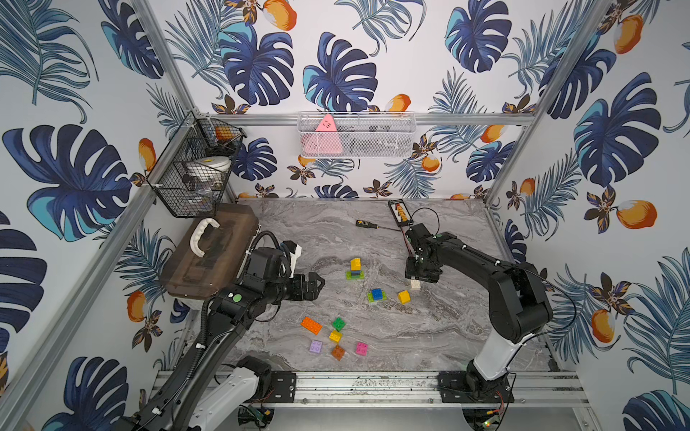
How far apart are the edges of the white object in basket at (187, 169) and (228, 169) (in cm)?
11.7
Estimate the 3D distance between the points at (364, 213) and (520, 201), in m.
0.620
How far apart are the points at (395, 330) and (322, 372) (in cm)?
25.9
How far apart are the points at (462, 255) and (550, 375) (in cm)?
53.9
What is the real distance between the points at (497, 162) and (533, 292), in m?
0.778
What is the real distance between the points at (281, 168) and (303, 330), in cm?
66.7
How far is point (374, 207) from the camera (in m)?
1.208
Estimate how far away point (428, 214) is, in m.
1.186
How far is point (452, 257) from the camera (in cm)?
63.3
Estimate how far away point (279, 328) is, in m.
0.871
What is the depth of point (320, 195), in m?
1.265
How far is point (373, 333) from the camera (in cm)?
85.9
